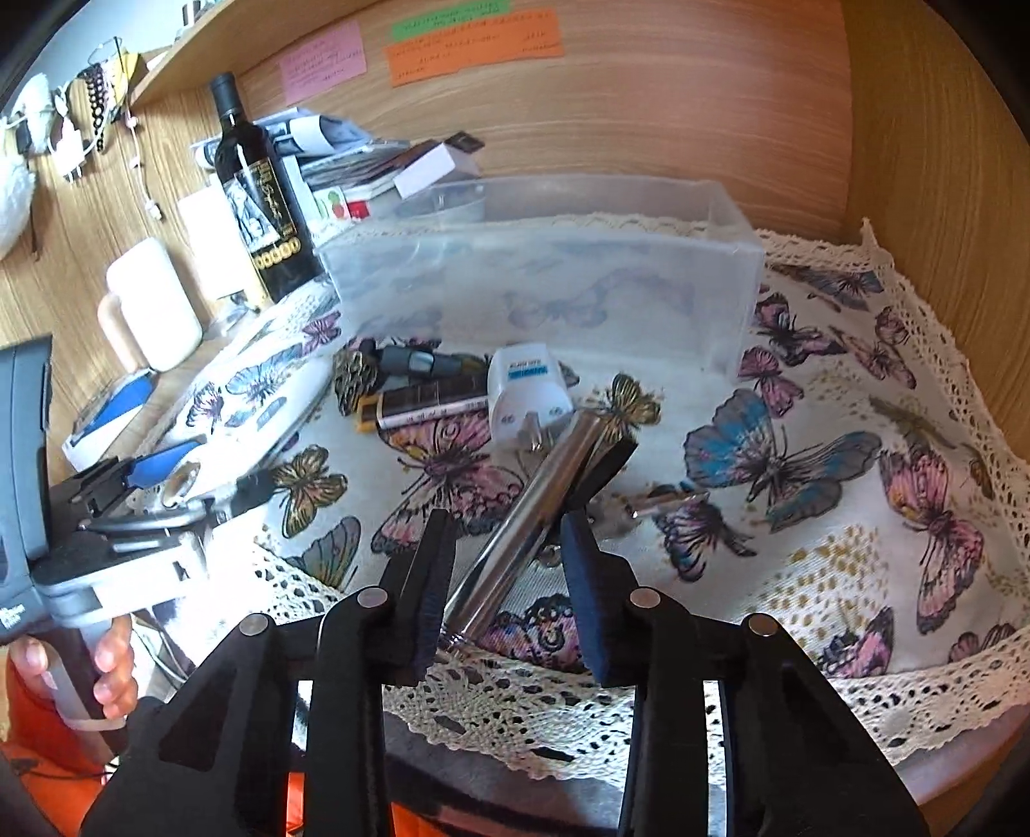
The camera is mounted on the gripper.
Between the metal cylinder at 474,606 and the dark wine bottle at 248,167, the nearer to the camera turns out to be the metal cylinder.
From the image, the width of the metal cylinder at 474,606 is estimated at 15mm.
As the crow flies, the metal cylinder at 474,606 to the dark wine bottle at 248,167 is 424mm.
